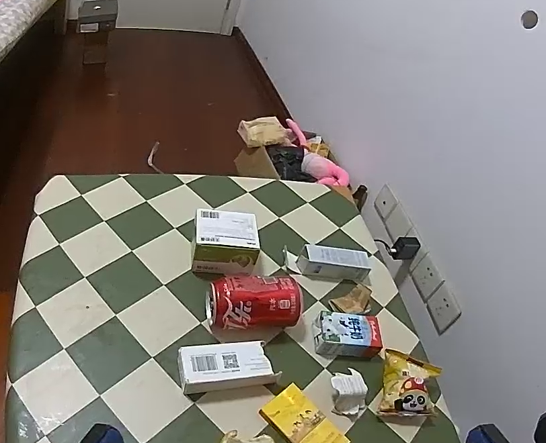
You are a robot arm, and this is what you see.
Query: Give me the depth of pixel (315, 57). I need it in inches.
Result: 64.4 in
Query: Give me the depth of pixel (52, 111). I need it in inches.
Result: 61.5 in
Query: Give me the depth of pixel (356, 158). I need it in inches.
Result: 52.6 in
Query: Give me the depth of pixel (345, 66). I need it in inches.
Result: 55.5 in
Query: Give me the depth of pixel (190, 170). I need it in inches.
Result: 58.5 in
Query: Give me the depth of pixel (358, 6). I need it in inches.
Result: 52.4 in
